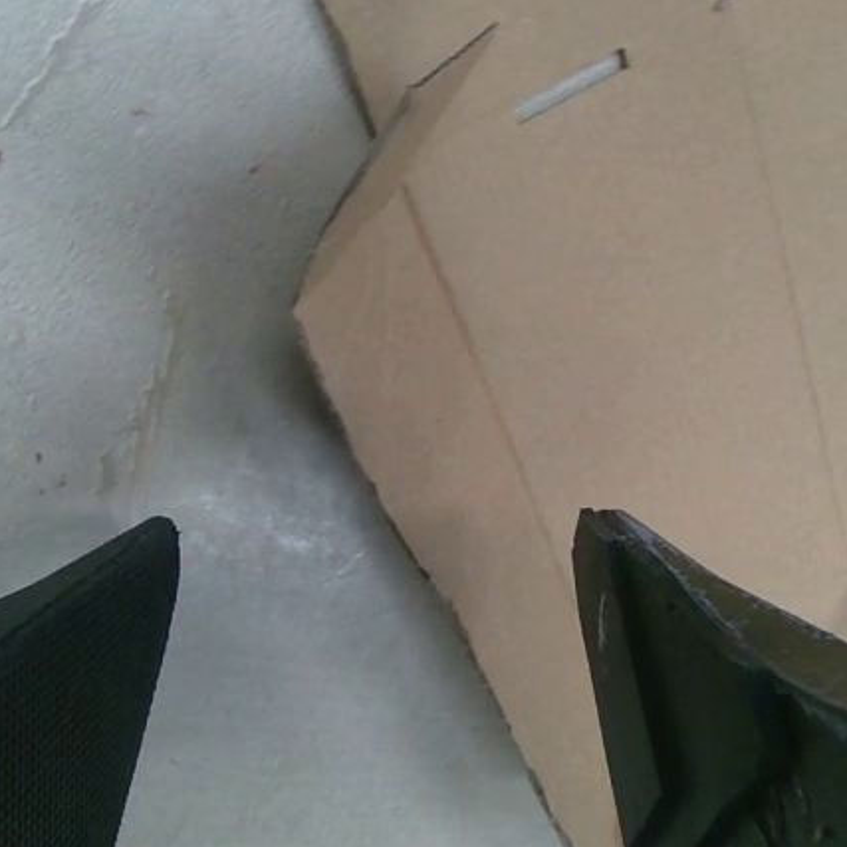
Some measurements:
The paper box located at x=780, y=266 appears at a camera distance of 8.7 in.
